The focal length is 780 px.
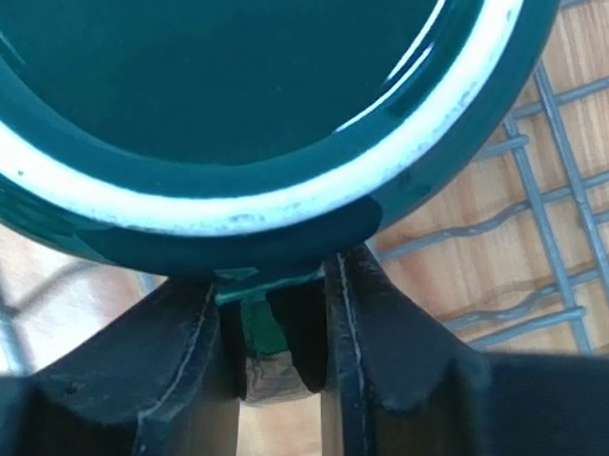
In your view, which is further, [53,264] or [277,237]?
[53,264]

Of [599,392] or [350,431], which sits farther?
[350,431]

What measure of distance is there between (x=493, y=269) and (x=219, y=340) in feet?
0.559

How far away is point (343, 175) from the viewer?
10.0 centimetres

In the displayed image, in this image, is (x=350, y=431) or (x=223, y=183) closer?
(x=350, y=431)

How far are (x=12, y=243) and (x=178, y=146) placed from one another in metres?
0.179

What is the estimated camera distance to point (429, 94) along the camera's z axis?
0.100 metres

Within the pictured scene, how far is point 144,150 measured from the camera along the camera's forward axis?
0.328ft

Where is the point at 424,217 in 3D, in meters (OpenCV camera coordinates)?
(0.039, -0.004, 0.260)

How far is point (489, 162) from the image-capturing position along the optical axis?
0.258m

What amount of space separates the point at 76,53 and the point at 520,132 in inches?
7.40

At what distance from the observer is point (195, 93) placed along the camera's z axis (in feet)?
0.326

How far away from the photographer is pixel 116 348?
0.285 ft

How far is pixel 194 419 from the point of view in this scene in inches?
3.28

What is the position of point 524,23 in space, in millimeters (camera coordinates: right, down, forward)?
(28, -26, 99)

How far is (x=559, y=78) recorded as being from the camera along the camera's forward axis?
0.254 meters

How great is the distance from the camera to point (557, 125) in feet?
0.820

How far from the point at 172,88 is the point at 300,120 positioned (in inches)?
0.67

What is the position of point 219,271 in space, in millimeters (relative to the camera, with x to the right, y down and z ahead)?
(-11, 6, 104)

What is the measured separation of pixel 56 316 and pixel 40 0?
0.185 meters

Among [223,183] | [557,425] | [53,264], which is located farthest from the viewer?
[53,264]

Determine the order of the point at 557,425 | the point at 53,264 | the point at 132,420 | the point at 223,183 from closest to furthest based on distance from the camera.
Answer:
the point at 557,425 → the point at 132,420 → the point at 223,183 → the point at 53,264

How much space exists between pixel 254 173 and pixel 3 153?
3.1 cm
